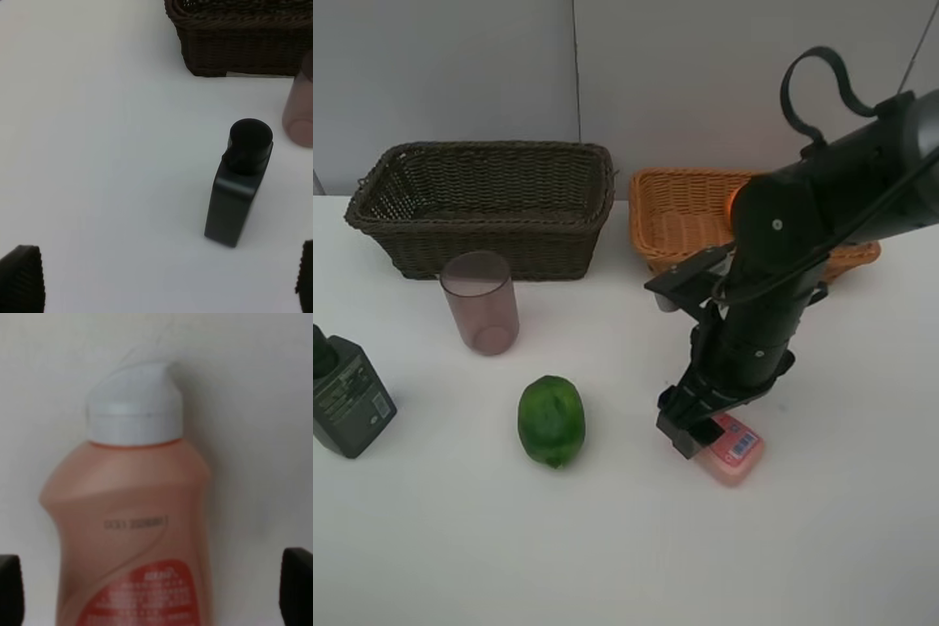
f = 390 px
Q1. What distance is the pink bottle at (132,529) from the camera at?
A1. around 113 mm

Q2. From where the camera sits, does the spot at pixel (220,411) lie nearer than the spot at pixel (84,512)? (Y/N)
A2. N

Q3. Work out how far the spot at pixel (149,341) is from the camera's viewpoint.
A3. around 132 mm

